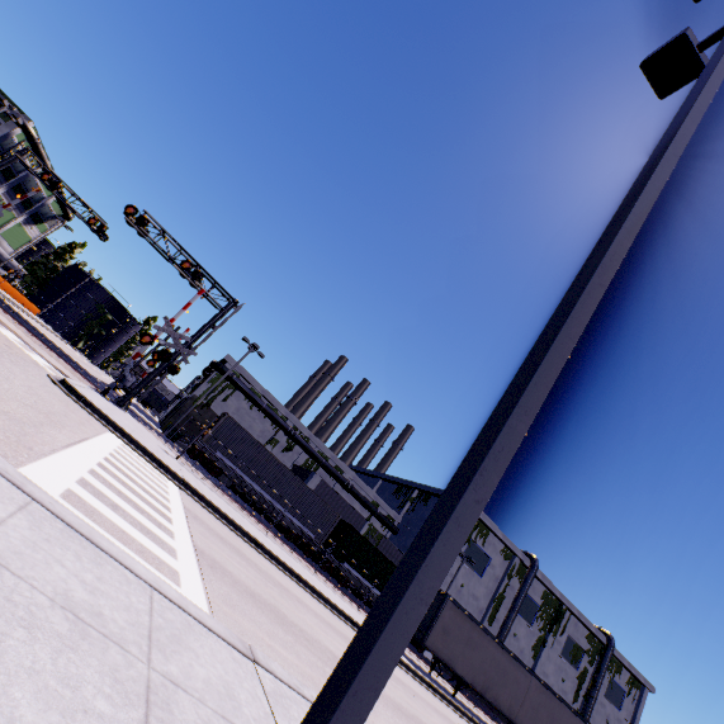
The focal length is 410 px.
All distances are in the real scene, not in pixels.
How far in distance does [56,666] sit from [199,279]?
2409 cm

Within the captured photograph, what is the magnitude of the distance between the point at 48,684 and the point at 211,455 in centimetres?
2933

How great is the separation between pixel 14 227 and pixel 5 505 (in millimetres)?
73192

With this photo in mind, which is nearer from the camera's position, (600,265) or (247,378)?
(600,265)

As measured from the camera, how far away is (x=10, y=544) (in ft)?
8.28

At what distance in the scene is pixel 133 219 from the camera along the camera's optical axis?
2276 centimetres

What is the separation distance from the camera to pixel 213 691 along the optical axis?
9.49 feet

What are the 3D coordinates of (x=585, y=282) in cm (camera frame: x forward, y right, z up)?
(316, 173, 62)

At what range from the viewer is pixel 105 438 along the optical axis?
11243 mm

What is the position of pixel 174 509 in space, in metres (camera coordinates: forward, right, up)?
(9.75, -4.49, -3.51)

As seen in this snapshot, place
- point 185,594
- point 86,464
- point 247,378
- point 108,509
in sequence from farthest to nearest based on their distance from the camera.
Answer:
1. point 247,378
2. point 86,464
3. point 108,509
4. point 185,594

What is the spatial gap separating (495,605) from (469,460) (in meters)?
54.8

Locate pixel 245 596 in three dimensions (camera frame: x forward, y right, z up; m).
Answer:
(7.46, -2.12, -4.24)

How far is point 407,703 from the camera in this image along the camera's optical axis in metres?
11.0

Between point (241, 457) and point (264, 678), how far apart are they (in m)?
27.8

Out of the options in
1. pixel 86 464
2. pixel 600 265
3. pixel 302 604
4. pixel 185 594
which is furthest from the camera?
pixel 302 604

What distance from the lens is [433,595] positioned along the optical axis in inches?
87.0

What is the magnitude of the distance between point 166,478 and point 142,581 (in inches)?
439

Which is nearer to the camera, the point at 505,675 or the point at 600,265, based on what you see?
the point at 600,265

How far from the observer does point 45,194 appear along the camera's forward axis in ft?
180

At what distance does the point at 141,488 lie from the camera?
8851 mm

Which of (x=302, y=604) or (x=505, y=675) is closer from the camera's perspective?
(x=302, y=604)

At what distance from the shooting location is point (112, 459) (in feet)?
30.2
